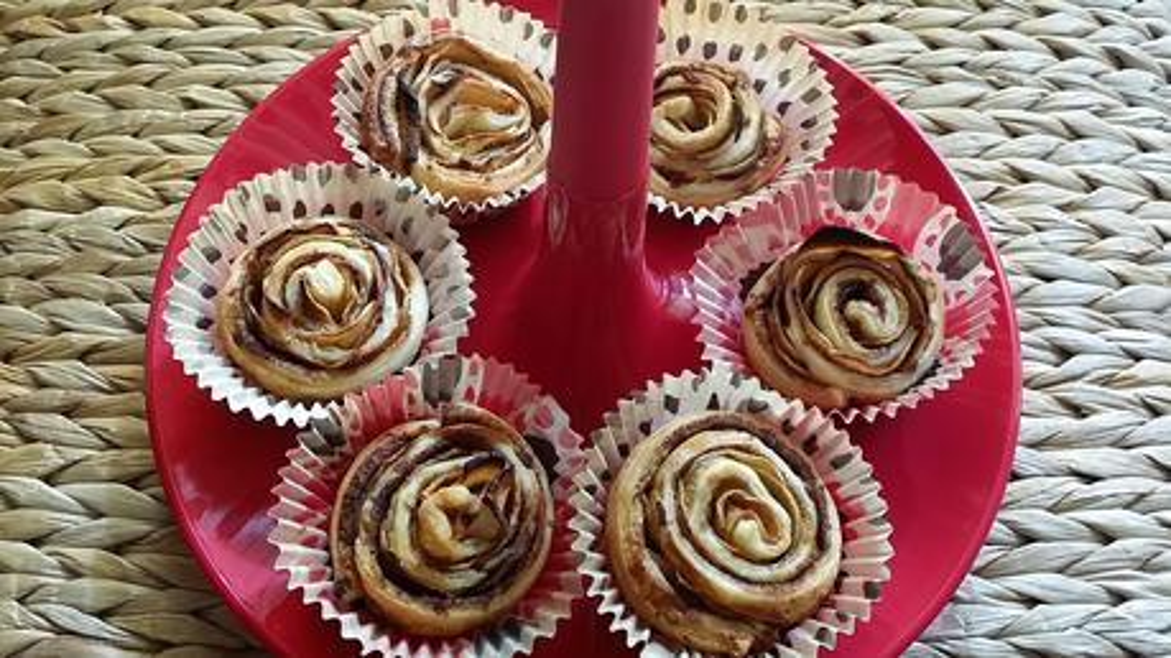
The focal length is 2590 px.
[request] From the camera, how far is the point at (141, 266)? Reply in plain English.
[reply] Measured from the camera, the point at (141, 266) is 68.3 cm away.
[request] Need to know if the baked pastry swirl at (442, 524) is further from the camera than the point at (952, 14).
[reply] nope
[request] Less than 90 cm between the lens and the white paper cupcake liner at (287, 210)?
[reply] yep
[request] From this vantage point, how far off is the pastry spiral center at (843, 320)? Reply in plain English.
[reply] Seen from the camera, the pastry spiral center at (843, 320) lies at a depth of 63.2 cm.
[request] What depth does the camera see the point at (312, 21) at? Reply in plain English.
[reply] The photo places the point at (312, 21) at a depth of 73.0 cm.
[request] Work out how far the point at (679, 304) is from the camera's viewpoint. Reply in plain English.
[reply] The camera depth at the point at (679, 304) is 66.1 cm.
